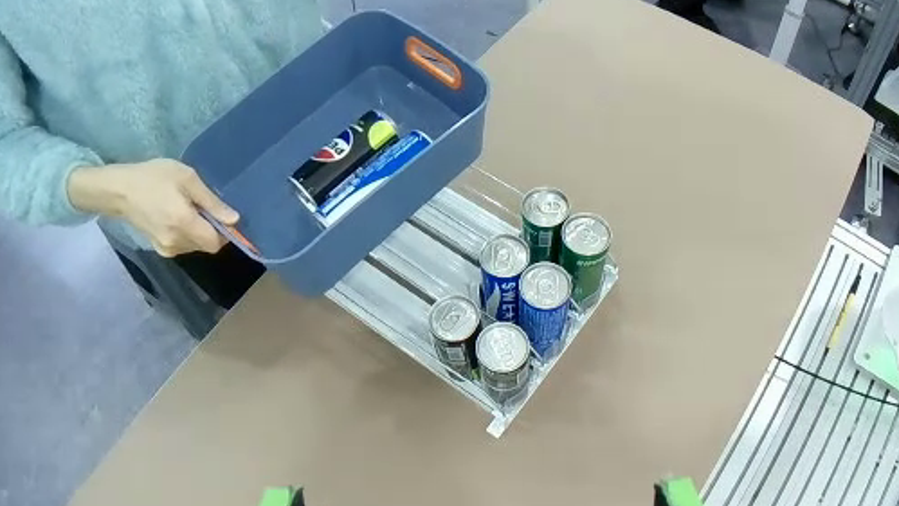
Measure the width of the blue can at (544, 287) from the image. Give it in inches.
1.9
From this photo, how wide is the dark can at (584, 247) in inches?
1.8
Need the farther of the blue can at (544, 287) and the blue bin from the camera.
blue bin
